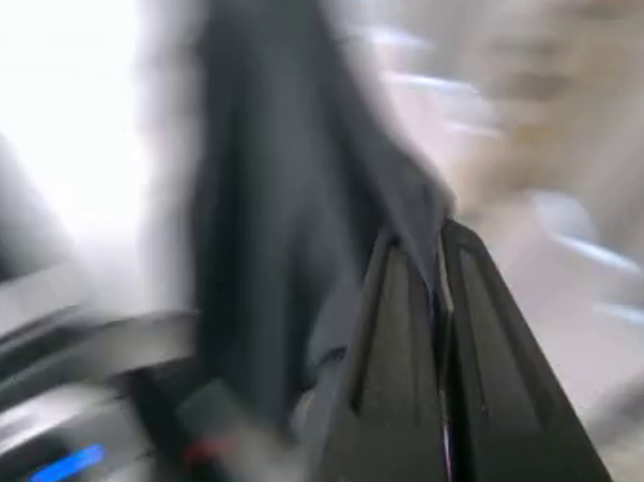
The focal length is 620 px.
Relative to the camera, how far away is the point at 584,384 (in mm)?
1204

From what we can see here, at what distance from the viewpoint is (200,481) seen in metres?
0.79

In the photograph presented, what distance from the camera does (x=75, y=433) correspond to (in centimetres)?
82.0

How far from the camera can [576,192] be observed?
1.44m

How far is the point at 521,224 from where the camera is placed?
1.41 m

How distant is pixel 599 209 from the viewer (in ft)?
4.61

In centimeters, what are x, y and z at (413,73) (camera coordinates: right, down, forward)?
(24.8, -45.5, 164.7)

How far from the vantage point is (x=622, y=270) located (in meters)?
1.38

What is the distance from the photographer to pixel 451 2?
5.184ft

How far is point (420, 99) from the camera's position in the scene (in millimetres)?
1599
